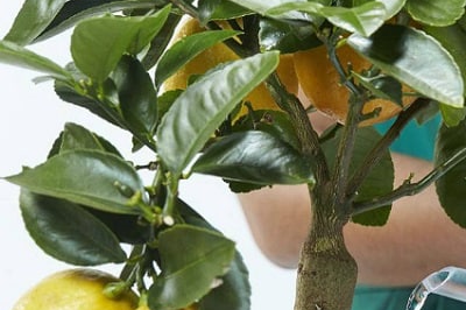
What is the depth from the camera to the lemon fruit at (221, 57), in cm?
107.3
